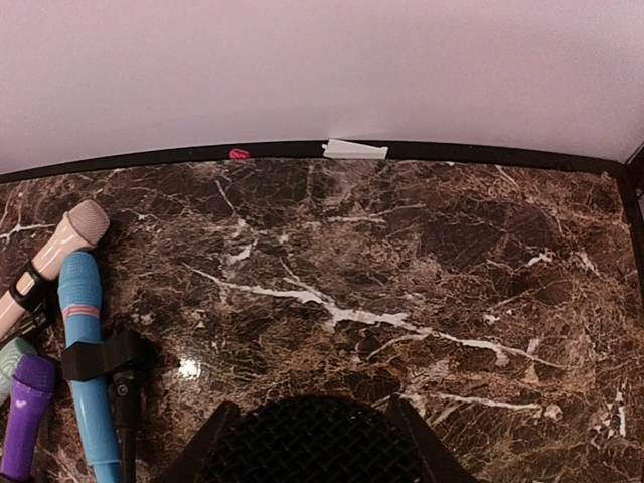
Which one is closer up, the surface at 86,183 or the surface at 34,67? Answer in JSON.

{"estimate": "surface at 34,67"}

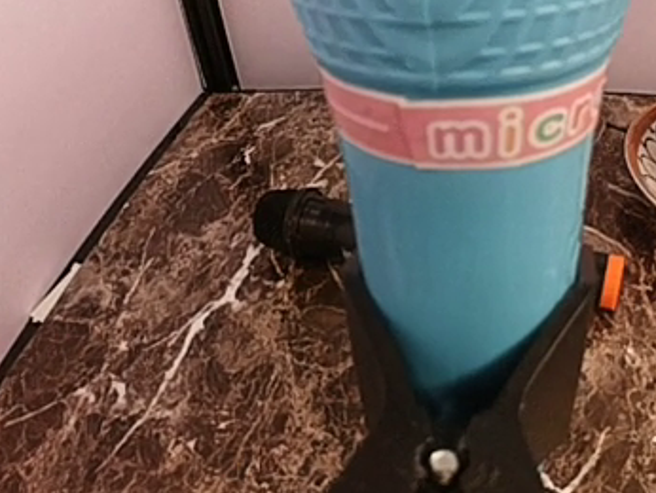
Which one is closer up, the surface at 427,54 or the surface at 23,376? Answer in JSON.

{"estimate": "surface at 427,54"}

